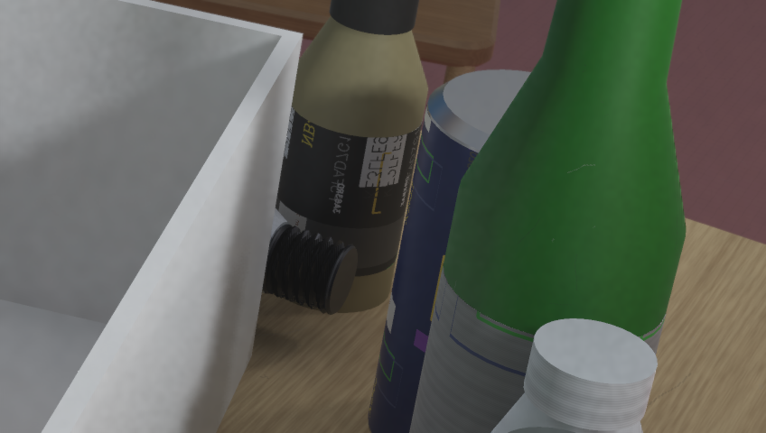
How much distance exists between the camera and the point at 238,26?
0.69m

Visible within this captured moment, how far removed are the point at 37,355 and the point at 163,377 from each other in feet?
0.51

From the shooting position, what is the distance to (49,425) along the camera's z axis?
18.39 inches

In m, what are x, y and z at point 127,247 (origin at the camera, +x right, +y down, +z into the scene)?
(-0.085, 0.010, 0.726)

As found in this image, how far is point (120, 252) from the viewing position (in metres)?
0.73

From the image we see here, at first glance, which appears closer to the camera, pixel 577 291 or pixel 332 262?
pixel 577 291

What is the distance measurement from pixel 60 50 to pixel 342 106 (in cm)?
10.1

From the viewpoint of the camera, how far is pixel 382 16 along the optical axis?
738mm

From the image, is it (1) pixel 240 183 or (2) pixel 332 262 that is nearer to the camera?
(1) pixel 240 183

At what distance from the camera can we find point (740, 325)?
32.37 inches

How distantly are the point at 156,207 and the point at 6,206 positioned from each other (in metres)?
0.05

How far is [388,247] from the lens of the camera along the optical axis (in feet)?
2.55

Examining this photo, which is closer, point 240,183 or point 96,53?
point 240,183

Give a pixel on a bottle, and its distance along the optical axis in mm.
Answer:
(356,137), 748 mm

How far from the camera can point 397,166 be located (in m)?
0.76

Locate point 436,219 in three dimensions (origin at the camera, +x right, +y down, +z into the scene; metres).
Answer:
(0.016, 0.001, 0.655)

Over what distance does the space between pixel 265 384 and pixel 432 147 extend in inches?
4.74

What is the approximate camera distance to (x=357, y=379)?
74.1 cm
